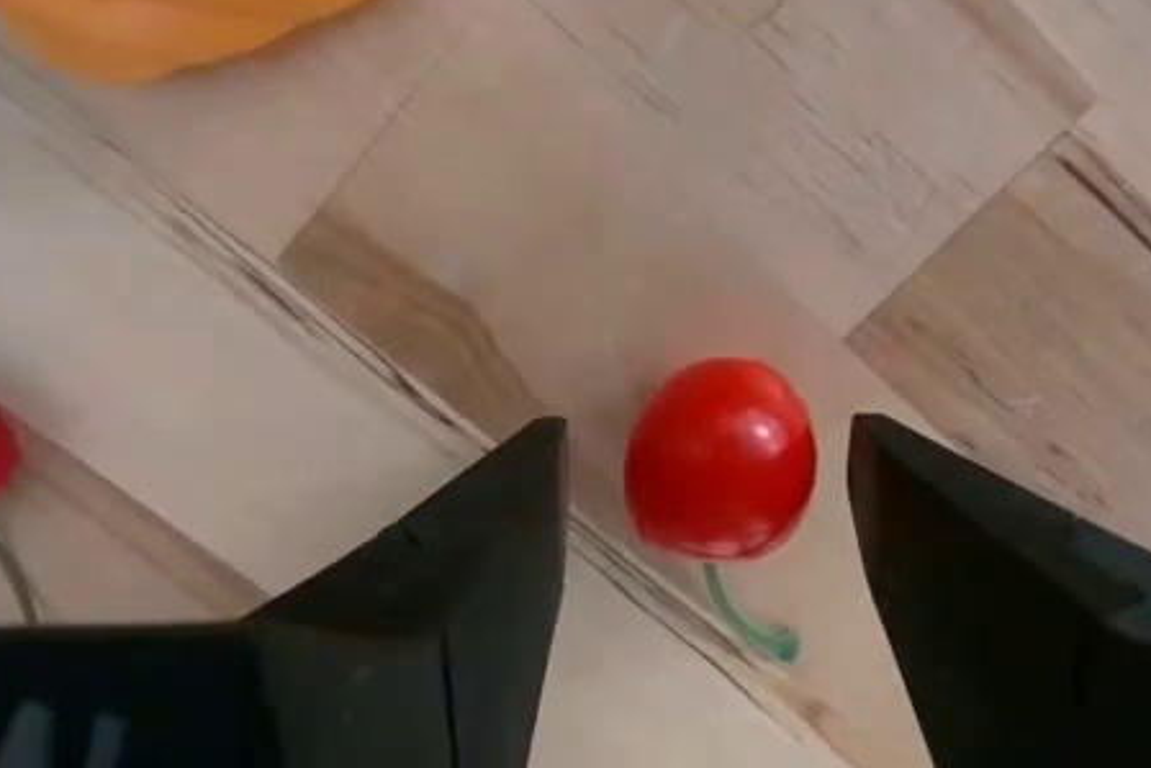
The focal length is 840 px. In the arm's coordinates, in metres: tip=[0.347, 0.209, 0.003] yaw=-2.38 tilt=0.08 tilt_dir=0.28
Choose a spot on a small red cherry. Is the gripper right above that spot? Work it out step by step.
Small red cherry: pixel (720, 458)
Where the gripper would land: (721, 449)
Gap right in the image ≈ 0.000 m
Gap up in the image ≈ 0.006 m
Image right, in the arm's axes = (cos(yaw), sin(yaw)) = (cos(-2.38), sin(-2.38)) = (-0.724, -0.690)
Image up, in the arm's axes = (-sin(yaw), cos(yaw)) = (0.690, -0.724)
Move = gap right × image right + gap up × image up = 0.000 × (-0.724, -0.690) + 0.006 × (0.690, -0.724) = (0.004, -0.004) m
Goal = tip + move = (0.347, 0.209) + (0.004, -0.004) = (0.351, 0.205) m
Length of the move = √(0.004² + (-0.004)²) = 0.006 m
Lined up (within 0.02 m)? 0.006 < 0.02, so yes
